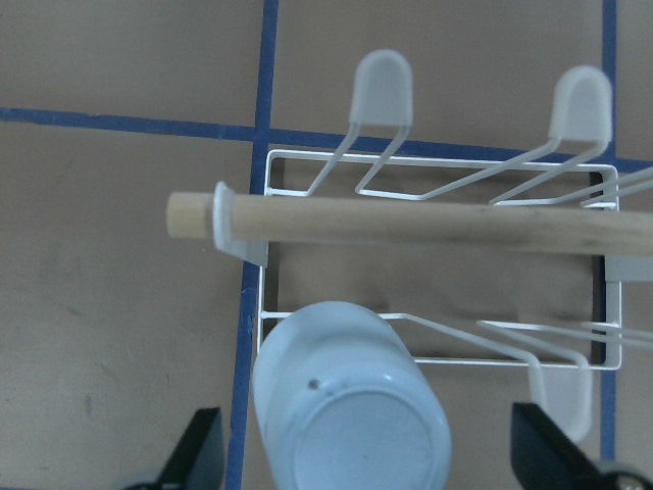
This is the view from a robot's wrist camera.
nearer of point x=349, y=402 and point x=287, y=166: point x=349, y=402
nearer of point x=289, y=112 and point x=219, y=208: point x=219, y=208
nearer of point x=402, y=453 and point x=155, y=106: point x=402, y=453
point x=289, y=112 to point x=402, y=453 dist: 0.233 m
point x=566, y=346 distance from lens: 0.308 m
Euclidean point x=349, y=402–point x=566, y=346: 0.220 m
